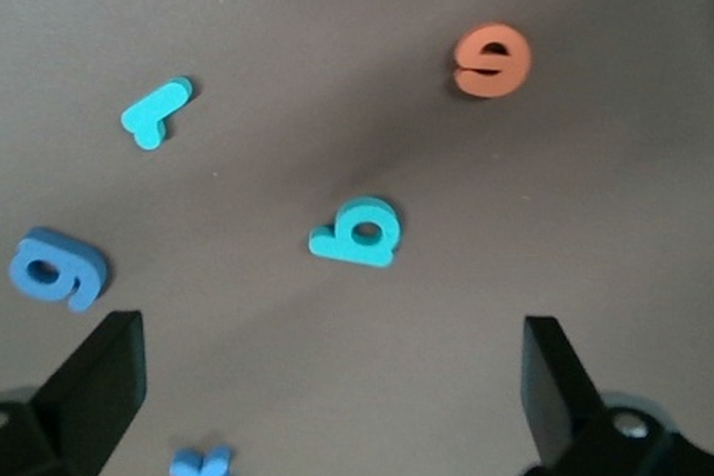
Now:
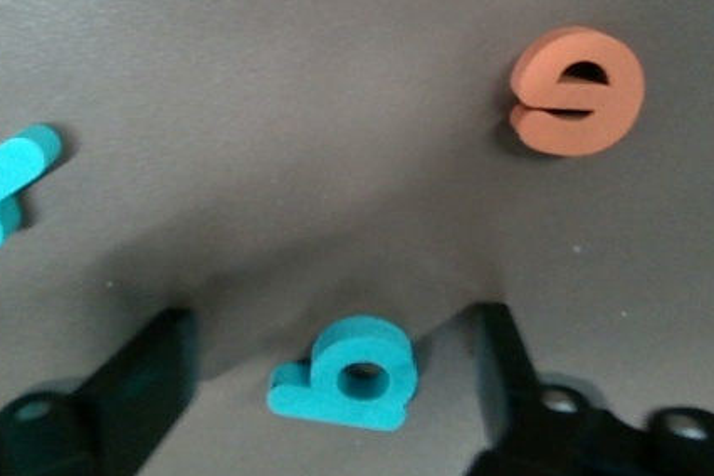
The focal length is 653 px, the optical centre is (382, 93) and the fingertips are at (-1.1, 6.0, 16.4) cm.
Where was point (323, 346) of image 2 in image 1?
[343, 212]
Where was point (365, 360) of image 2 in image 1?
[368, 221]
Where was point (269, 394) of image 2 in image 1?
[310, 241]
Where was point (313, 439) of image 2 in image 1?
[335, 275]
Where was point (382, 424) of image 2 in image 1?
[378, 262]
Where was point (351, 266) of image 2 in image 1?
[359, 164]
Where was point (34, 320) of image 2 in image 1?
[169, 196]
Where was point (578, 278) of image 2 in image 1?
[497, 174]
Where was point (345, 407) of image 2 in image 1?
[356, 250]
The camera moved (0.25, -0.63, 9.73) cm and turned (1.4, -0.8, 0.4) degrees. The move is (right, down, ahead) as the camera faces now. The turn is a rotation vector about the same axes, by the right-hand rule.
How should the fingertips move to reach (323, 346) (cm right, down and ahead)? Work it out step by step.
Same point in image 1: (343, 212)
Lens distortion: small
With the camera's turn undone = (343, 212) rotated by (-1.4, 0.8, -0.4) degrees = (353, 229)
Shift in y = 229 - 346 = -117 px
Pixels from centre = 229 - 93 = 136 px
Depth = (focal length * move down - pixels from centre * move ahead) / shift = (653 * (-0.63) - 136 * 9.73) / (-117) = (-411.39 - 1323.28) / (-117) = -1734.67 / (-117) = 14.8 cm
Right of the camera = (x - centre x) * depth / focal length = (323 - 382) * 14.8 / 653 = -1.3 cm
Down from the camera = (y - centre y) * depth / focal length = (346 - 93) * 14.8 / 653 = 5.7 cm
Offset = (right, down, depth) - fingertips = (-1.3, 5.7, 14.8) - (-1.1, 6.0, 16.4) = (-0.2, -0.3, -1.6) cm
Would closing now pinch that exact spot? yes
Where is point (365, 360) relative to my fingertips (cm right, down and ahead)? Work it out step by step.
Same point in image 1: (368, 221)
Lens distortion: small
With the camera's turn undone = (368, 221) rotated by (-1.4, 0.8, -0.4) degrees = (378, 238)
Shift in y = 238 - 360 = -122 px
Pixels from centre = 238 - 93 = 145 px
Depth = (focal length * move down - pixels from centre * move ahead) / shift = (653 * (-0.63) - 145 * 9.73) / (-122) = (-411.39 - 1410.85) / (-122) = -1822.24 / (-122) = 14.9 cm
Right of the camera = (x - centre x) * depth / focal length = (365 - 382) * 14.9 / 653 = -0.4 cm
Down from the camera = (y - centre y) * depth / focal length = (360 - 93) * 14.9 / 653 = 6.1 cm
Offset = (right, down, depth) - fingertips = (-0.4, 6.1, 14.9) - (-1.1, 6.0, 16.4) = (0.7, 0.1, -1.5) cm
Would closing now pinch that exact spot? yes
